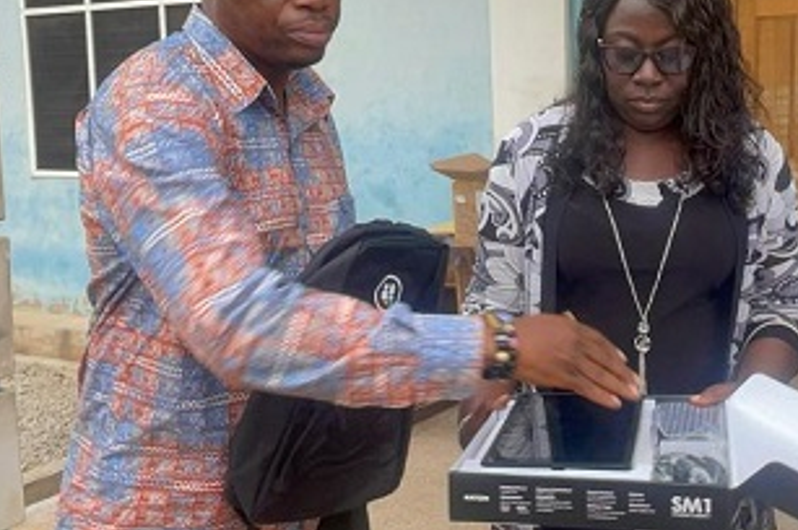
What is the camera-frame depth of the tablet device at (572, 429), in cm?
140.7
